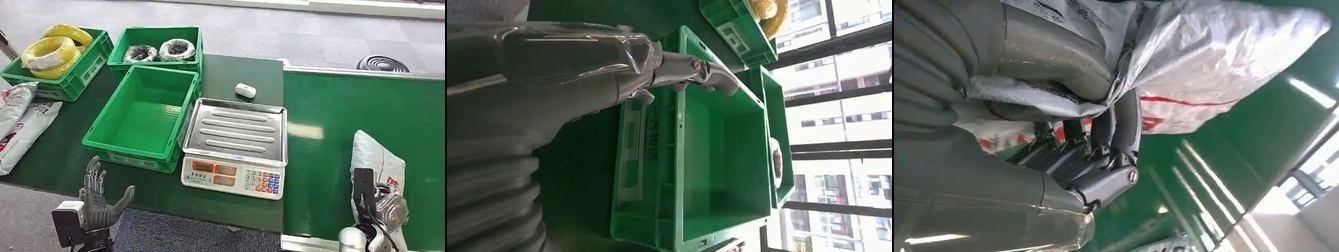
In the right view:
Input: What's the distance to the spot at (1307, 237) from the camera position, in m?
Output: Somewhere near 3.18 meters.
Input: I want to know how far the spot at (1298, 226) is from the spot at (1286, 221). Measure in m.
Output: About 0.15 meters, straight-line.
Input: From the camera, how far is the spot at (1273, 224), in m?
Output: 3.33 meters from the camera.
